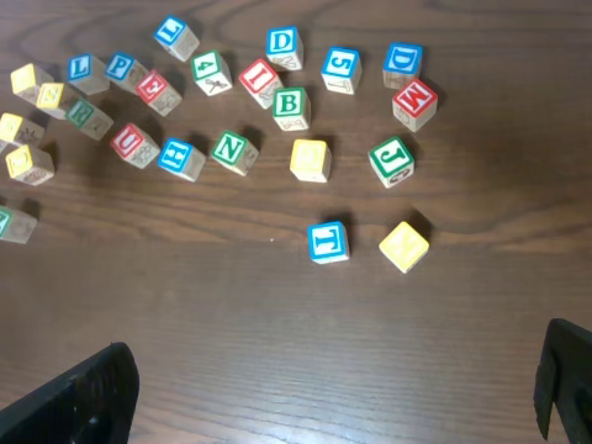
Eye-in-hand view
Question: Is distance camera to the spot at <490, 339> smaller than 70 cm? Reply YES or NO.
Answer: YES.

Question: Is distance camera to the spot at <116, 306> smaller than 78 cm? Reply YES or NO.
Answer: YES.

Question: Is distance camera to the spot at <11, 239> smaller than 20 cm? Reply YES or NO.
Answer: NO.

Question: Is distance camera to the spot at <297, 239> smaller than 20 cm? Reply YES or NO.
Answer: NO.

